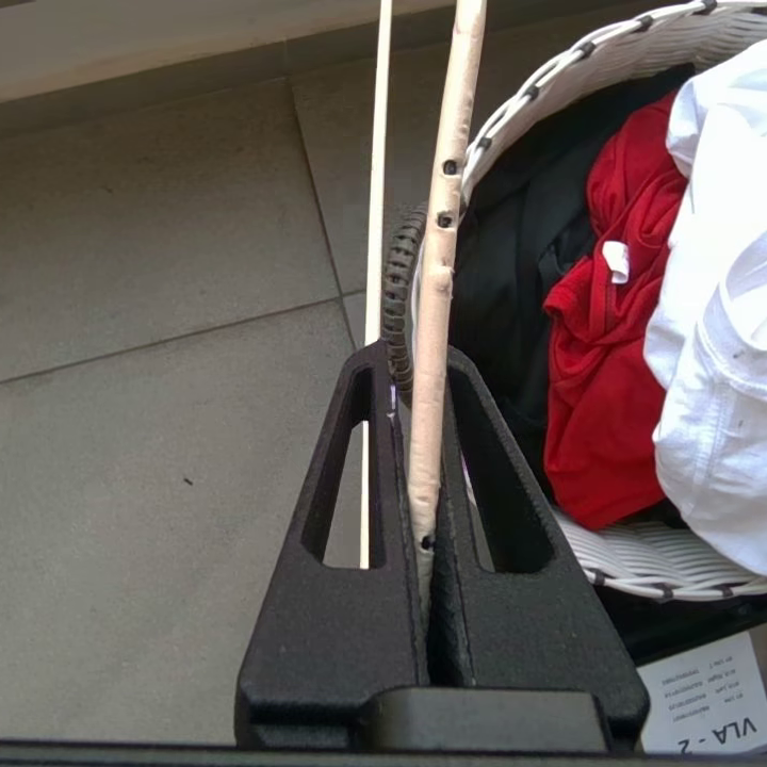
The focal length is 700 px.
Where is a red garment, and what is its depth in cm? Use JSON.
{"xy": [605, 397], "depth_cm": 41.7}
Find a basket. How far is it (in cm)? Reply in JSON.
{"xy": [643, 557], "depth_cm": 45.3}
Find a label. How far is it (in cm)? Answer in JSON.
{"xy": [710, 717], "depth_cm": 50.9}
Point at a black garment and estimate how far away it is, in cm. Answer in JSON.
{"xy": [525, 235], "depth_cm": 43.3}
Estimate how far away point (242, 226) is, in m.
0.72
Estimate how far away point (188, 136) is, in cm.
70.8
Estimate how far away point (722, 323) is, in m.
0.34
